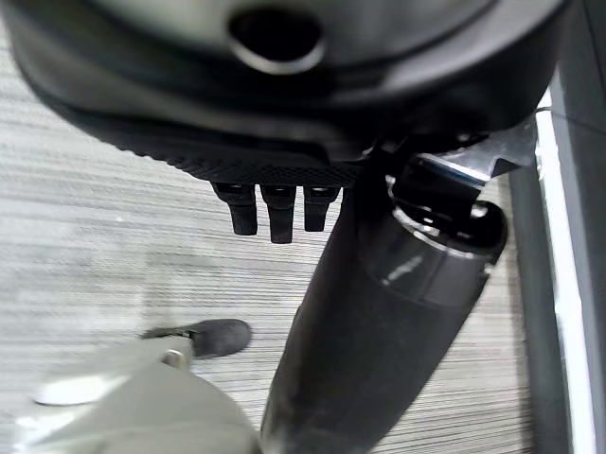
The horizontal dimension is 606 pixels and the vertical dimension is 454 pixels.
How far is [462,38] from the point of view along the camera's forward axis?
4.0 cm

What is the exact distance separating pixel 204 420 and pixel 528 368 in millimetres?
859

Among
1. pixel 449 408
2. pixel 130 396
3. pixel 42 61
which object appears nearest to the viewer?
pixel 42 61

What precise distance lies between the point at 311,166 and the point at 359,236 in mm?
21

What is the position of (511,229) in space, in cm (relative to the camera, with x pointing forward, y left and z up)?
(80.0, -54.5, 2.3)

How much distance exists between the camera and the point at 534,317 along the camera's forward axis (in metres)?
0.747

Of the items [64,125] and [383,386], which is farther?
[64,125]

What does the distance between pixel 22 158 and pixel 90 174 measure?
10.6 cm

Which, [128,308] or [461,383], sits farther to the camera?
[461,383]

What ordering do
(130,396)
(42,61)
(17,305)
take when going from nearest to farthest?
(42,61), (130,396), (17,305)

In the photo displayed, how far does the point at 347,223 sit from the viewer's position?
7.2 cm

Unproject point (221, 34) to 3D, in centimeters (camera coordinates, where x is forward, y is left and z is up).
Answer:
(4.1, 1.4, 2.9)

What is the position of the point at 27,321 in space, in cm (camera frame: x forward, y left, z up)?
(45.8, 46.5, -13.5)

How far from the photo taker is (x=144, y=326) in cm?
50.6

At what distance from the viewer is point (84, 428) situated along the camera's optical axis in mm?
197

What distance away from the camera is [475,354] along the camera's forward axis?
0.706 meters

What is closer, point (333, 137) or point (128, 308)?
point (333, 137)

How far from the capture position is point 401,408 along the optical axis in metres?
0.075

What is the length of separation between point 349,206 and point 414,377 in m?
0.045

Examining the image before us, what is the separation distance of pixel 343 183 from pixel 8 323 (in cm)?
63.7

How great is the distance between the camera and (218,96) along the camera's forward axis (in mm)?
49

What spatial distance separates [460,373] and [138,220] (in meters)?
0.775

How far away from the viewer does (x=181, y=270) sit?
53.5 centimetres
